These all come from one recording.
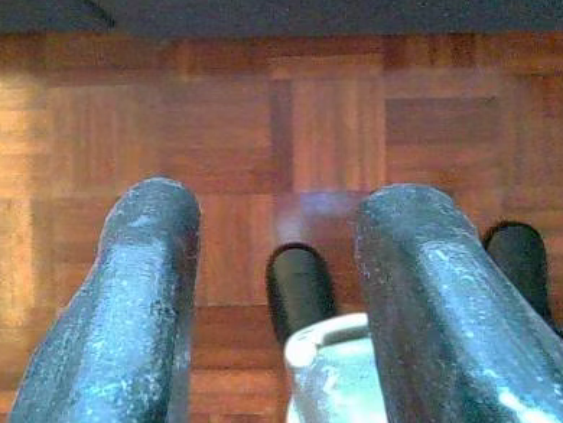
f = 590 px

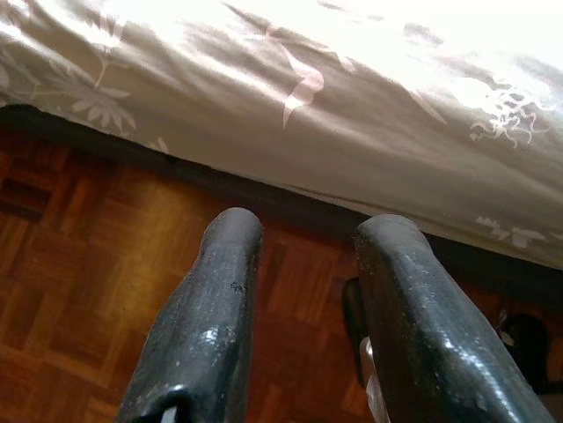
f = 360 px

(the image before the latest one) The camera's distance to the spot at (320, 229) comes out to 0.68 meters.
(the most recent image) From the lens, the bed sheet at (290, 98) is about 0.30 meters away.
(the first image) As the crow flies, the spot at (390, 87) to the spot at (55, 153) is 0.39 meters.
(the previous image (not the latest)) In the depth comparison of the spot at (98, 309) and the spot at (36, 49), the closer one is the spot at (98, 309).
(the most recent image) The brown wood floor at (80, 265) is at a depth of 0.74 meters.
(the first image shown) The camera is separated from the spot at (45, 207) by 0.66 meters.
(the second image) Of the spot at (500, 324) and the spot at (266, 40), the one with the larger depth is the spot at (500, 324).
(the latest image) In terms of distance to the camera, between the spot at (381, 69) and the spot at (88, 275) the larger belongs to the spot at (88, 275).
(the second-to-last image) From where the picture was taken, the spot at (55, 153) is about 0.65 meters away.
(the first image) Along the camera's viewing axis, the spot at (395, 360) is 0.08 meters out.
